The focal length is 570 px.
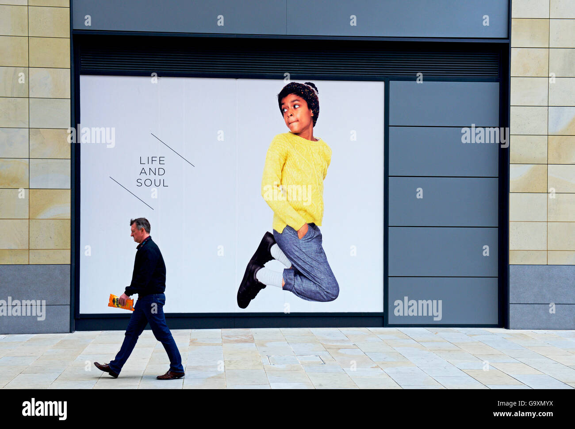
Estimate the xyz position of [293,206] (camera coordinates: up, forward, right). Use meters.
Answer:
(0.15, 10.20, 0.11)

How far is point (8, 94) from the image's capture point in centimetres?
966

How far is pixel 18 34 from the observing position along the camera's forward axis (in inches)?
381

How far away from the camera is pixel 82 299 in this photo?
10000 millimetres

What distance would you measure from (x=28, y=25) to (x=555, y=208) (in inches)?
385

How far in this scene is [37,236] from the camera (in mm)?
9719

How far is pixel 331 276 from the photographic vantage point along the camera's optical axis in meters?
10.4

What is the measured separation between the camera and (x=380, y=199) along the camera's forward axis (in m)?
10.5

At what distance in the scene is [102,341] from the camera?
9234 mm

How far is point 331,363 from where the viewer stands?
25.7ft

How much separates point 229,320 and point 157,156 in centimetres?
319

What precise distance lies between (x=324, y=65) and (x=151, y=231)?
170 inches

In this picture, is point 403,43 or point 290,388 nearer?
point 290,388

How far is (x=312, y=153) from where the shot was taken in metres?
10.3

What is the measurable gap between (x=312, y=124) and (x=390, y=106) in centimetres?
148

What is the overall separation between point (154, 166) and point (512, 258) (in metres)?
6.66

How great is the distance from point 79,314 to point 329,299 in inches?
173

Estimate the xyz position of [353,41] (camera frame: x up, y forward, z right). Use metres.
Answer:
(3.13, 10.35, 1.20)

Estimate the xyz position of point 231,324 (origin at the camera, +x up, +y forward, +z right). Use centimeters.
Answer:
(-196, 1023, -100)

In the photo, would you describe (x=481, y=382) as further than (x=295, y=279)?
No

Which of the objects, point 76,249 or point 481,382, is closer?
point 481,382
